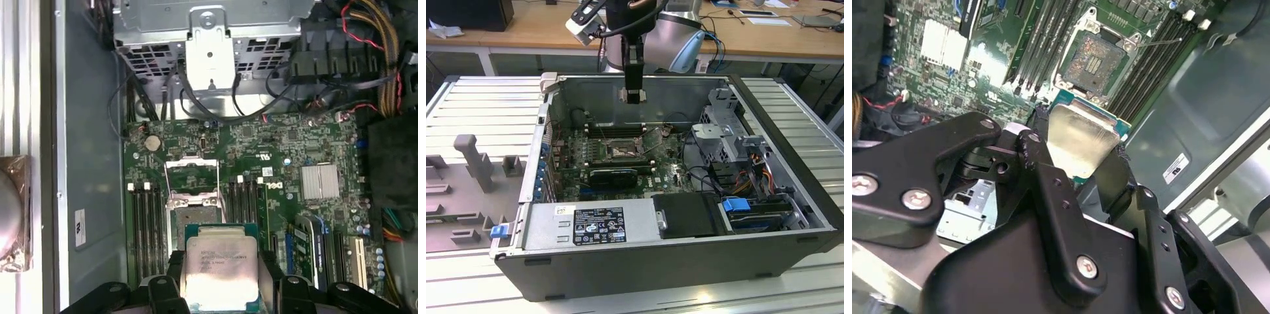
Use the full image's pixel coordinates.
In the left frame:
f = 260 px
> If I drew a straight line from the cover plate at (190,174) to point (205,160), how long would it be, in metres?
0.027
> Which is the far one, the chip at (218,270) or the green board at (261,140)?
green board
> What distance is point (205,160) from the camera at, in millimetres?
335
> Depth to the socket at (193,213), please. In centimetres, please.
32.7
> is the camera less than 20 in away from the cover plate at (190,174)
yes
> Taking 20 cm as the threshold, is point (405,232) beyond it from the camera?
yes
